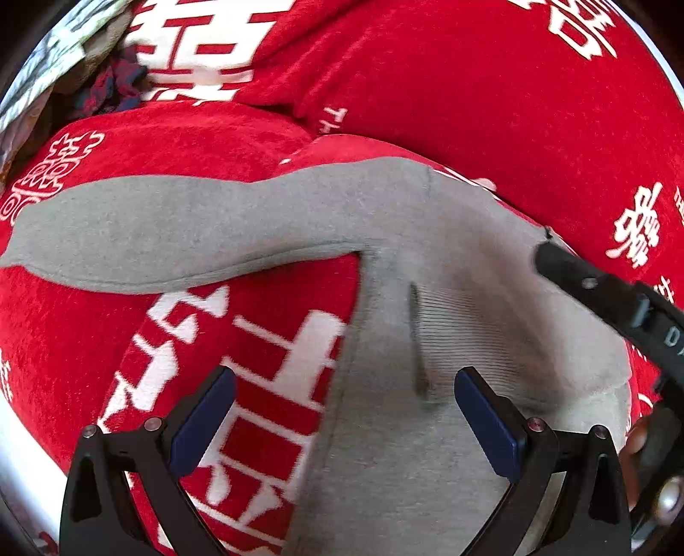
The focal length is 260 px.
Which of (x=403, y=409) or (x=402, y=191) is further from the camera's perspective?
(x=402, y=191)

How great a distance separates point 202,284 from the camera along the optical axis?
155mm

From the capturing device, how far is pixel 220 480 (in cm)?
10.1

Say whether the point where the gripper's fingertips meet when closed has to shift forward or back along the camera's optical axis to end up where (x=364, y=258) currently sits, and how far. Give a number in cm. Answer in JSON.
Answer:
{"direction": "forward", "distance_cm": 4.3}

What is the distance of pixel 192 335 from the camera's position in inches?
5.47

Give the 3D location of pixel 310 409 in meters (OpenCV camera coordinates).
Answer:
(-0.018, 0.061, 0.127)

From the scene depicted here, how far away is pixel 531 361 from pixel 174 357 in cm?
24.9

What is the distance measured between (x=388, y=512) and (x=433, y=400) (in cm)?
7.0

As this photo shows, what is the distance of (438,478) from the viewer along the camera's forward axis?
0.378 ft

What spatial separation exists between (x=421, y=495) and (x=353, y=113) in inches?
16.44

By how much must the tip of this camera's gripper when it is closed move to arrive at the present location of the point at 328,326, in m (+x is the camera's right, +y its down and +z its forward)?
(-0.009, -0.014, 0.022)

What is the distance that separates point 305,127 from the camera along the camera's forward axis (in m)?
0.352

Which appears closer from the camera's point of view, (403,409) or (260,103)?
(403,409)

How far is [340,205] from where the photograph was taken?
201mm

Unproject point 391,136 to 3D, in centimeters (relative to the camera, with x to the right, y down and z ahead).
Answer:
(6.8, -22.3, 32.6)

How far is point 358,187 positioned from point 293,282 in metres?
0.112

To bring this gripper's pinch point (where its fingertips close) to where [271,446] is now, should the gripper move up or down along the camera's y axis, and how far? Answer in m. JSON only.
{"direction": "down", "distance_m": 0.044}

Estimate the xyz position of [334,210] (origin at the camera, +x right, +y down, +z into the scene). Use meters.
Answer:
(-0.008, -0.063, 0.197)

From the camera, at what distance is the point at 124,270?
140 mm

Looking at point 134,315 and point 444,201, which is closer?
point 134,315

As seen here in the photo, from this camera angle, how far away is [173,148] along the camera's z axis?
0.689 feet

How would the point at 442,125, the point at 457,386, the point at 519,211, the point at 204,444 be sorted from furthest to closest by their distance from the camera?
1. the point at 519,211
2. the point at 442,125
3. the point at 457,386
4. the point at 204,444

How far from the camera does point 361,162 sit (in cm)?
25.1

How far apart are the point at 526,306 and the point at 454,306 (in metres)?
0.093

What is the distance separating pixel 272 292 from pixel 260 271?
0.74 inches

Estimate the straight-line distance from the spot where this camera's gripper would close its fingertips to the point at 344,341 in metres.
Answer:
0.017

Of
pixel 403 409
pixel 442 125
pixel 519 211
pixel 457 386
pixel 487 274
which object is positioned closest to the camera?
pixel 457 386
